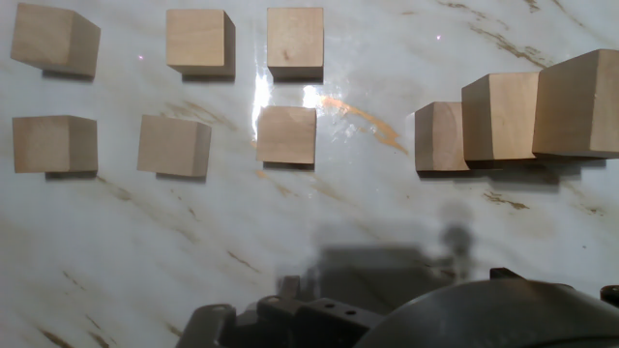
Where along the depth axis is the loose blocks at pixel x=174, y=145, counting from the camera, in cm?
37.6 cm
distance from camera to the point at x=44, y=30, in cm?
37.5 cm
Would the point at x=223, y=268 be more than 60 cm from the camera in this shot?
No
Depth reading at the point at x=227, y=245, in cm?
42.8 cm
